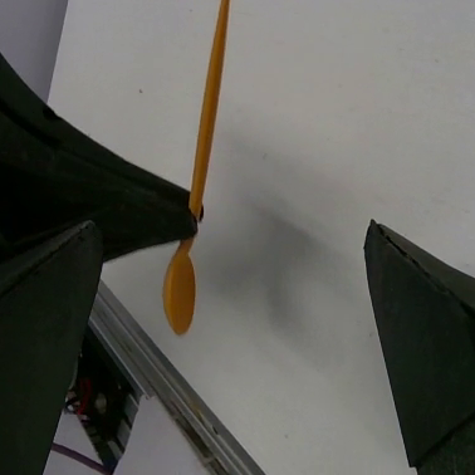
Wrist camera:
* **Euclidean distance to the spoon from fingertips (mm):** 100
